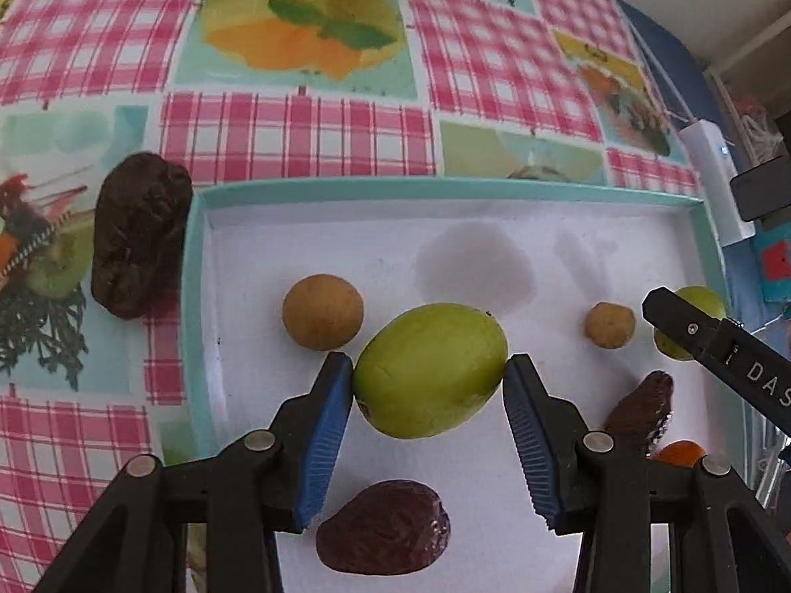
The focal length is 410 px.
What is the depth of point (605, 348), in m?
0.20
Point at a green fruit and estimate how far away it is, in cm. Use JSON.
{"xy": [429, 370], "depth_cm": 10.8}
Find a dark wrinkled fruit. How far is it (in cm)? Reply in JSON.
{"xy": [391, 527], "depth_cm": 10.7}
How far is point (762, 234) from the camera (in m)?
0.33
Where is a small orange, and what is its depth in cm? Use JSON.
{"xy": [686, 451], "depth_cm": 17.3}
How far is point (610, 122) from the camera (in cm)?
25.0
